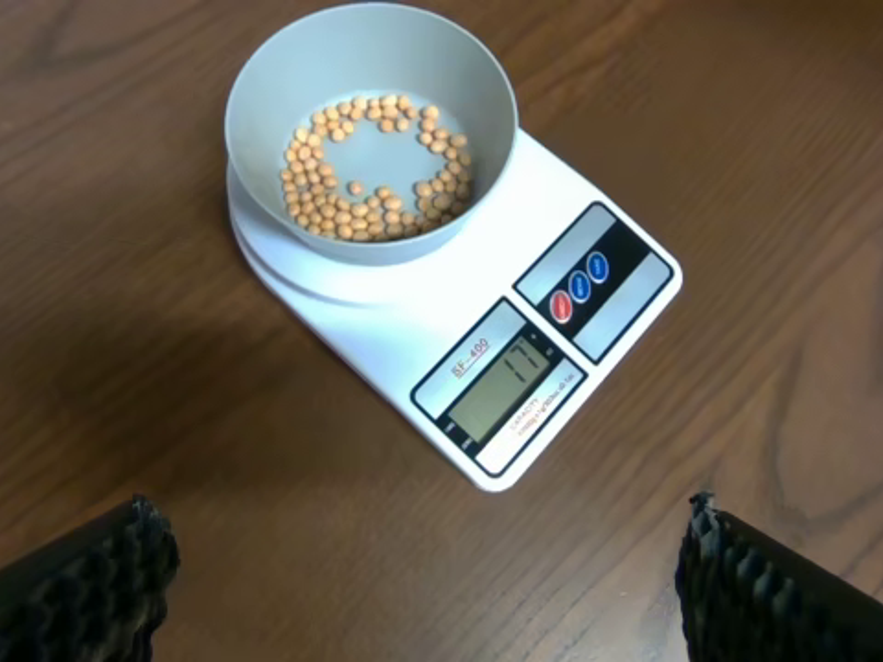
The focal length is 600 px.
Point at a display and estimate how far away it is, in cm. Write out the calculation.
Position in the image: (510, 376)
Edge pixels: (463, 428), (536, 347)
Span in pixels = sqrt((536 - 463)^2 + (428 - 347)^2) = 109 px
Real span: about 5.2 cm
Depth = focal length * real span / span in pixels = 600 * 5.2 / 109 = 28.6 cm
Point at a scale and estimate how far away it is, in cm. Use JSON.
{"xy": [486, 330], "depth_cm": 28.3}
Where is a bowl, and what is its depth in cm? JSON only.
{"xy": [376, 48], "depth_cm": 27.8}
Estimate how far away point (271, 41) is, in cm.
25.2
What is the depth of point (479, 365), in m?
0.278
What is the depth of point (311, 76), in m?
0.276
